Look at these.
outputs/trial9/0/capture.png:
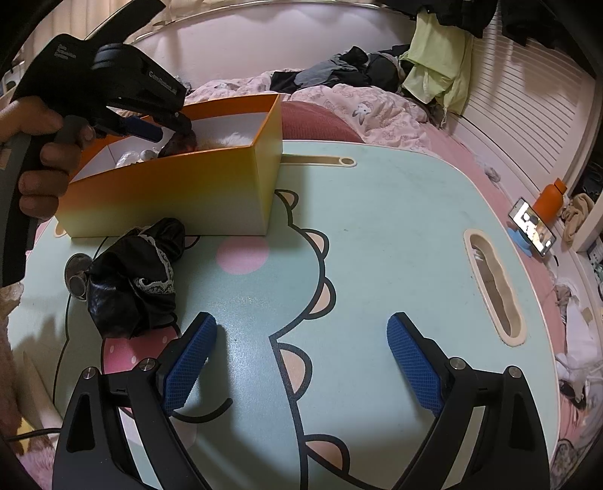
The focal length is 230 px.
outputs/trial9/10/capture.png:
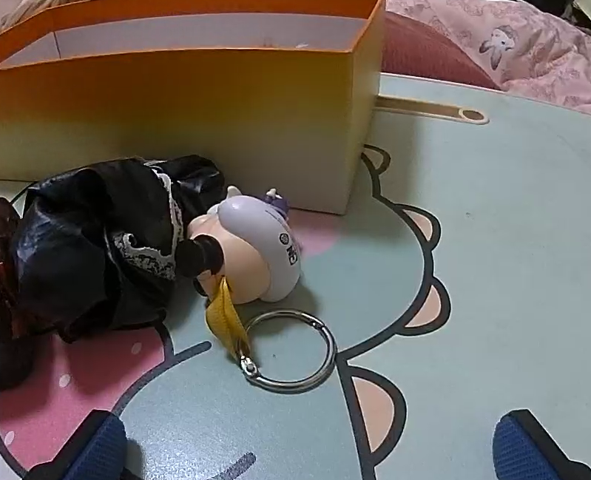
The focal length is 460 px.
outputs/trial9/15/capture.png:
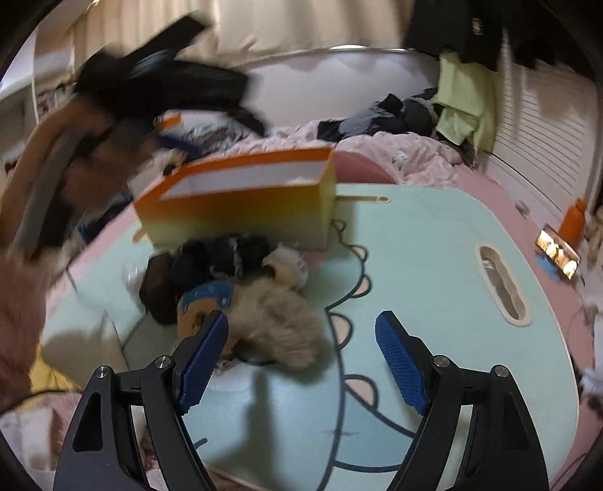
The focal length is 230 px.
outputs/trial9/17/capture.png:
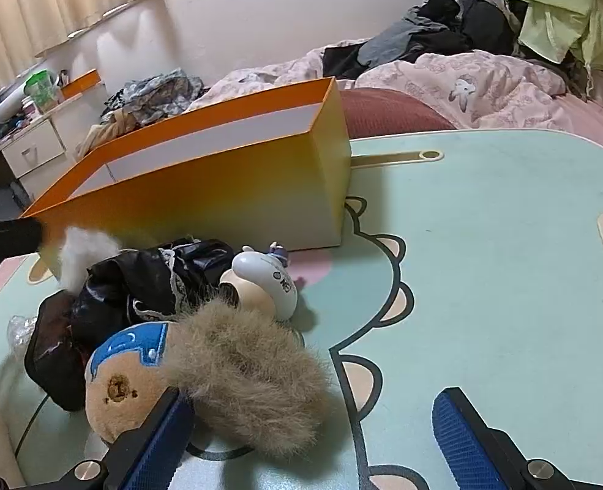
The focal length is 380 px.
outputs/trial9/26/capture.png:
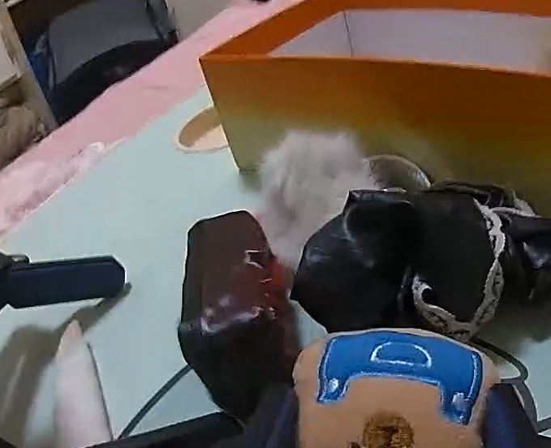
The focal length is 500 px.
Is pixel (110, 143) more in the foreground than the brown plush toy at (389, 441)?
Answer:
no
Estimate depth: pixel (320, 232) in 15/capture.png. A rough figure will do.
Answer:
207 millimeters.
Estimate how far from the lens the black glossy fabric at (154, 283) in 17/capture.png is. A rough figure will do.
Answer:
I'd estimate 163 millimeters.
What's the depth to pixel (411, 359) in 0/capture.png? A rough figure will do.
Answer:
Its depth is about 82 millimeters.
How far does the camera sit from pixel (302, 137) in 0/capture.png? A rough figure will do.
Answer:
About 263 millimeters.
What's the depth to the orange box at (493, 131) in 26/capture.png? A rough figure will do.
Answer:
Depth: 158 millimeters.
